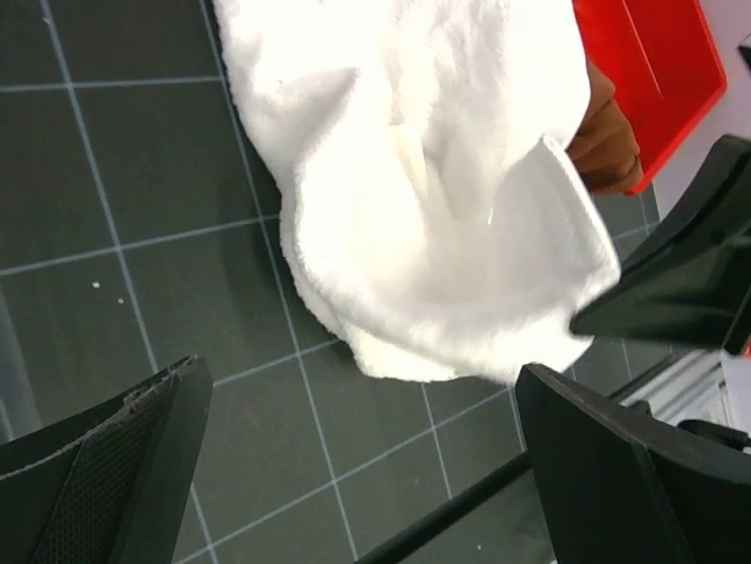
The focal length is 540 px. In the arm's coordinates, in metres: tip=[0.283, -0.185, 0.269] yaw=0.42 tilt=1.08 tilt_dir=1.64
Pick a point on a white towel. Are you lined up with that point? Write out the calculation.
White towel: at (410, 103)
Where the gripper would land if it went straight down: (163, 363)
Error right in the image ≈ 0.154 m
Error up in the image ≈ 0.194 m
Image right, in the arm's axes = (cos(yaw), sin(yaw)) = (cos(0.42), sin(0.42)) = (0.913, 0.408)
Image up, in the arm's axes = (-sin(yaw), cos(yaw)) = (-0.408, 0.913)
Move = error right × image right + error up × image up = 0.154 × (0.913, 0.408) + 0.194 × (-0.408, 0.913) = (0.061, 0.240) m
New position = tip + move = (0.283, -0.185) + (0.061, 0.240) = (0.344, 0.055) m
Distance to move = √(0.061² + 0.240²) = 0.248 m
Lined up (within 0.02 m)? 0.248 ≥ 0.02, so no
